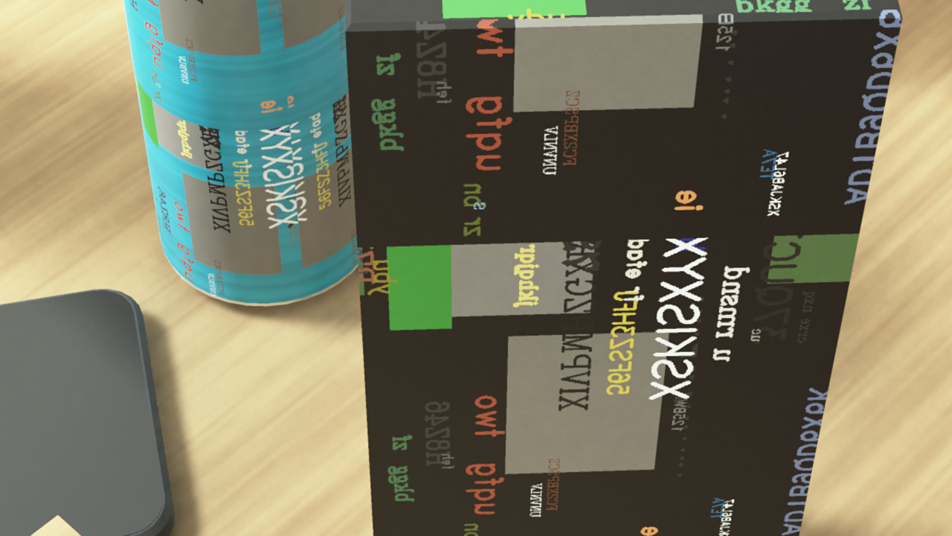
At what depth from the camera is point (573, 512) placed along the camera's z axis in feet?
1.21

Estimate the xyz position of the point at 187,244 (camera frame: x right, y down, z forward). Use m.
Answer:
(-0.068, -0.006, 0.511)

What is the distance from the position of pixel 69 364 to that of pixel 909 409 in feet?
0.64

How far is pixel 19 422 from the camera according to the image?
490mm

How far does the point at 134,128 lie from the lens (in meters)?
0.56

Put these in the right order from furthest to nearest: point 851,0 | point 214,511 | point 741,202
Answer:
point 214,511 → point 741,202 → point 851,0

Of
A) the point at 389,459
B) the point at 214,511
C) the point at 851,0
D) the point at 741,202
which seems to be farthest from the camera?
the point at 214,511

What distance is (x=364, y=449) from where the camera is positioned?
49.6 cm

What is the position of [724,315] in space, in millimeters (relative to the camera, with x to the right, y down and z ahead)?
(38, 7, 333)

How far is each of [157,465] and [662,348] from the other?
178 millimetres

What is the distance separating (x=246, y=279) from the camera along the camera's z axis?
51.2cm

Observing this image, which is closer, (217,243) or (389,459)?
(389,459)

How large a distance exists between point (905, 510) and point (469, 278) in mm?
195

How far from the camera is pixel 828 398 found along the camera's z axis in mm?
506

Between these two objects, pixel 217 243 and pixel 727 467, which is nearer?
pixel 727 467

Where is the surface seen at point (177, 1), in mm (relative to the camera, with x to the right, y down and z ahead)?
(-62, -55, 450)

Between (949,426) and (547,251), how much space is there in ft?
0.69

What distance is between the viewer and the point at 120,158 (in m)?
0.56

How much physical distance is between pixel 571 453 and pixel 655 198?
61 mm

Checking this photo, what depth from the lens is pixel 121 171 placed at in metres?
0.55

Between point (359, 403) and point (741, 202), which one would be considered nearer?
point (741, 202)

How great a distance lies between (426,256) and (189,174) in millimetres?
181

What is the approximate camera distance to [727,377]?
34.4 cm
